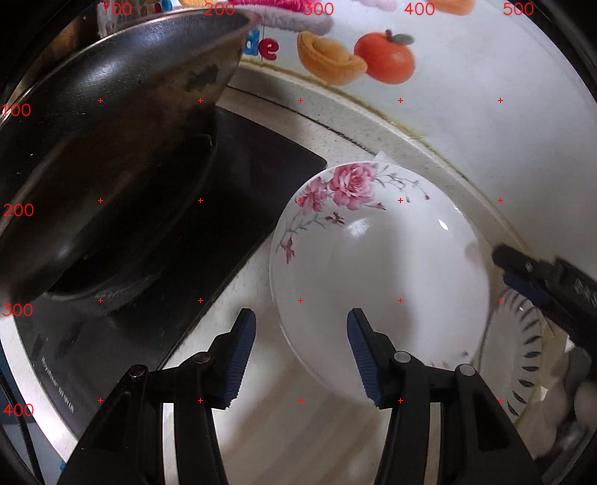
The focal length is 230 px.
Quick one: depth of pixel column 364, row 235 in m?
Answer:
0.200 metres
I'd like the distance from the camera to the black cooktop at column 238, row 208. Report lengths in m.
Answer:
0.198 metres
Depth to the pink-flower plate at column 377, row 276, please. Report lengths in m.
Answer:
0.192 metres
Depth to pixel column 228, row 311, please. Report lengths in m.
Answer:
0.178 metres
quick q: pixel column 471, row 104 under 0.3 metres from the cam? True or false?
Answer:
True
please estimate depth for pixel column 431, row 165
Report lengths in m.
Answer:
0.210 metres
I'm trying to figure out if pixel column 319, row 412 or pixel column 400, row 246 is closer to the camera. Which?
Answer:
Pixel column 319, row 412
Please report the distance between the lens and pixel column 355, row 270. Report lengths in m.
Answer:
0.190 metres
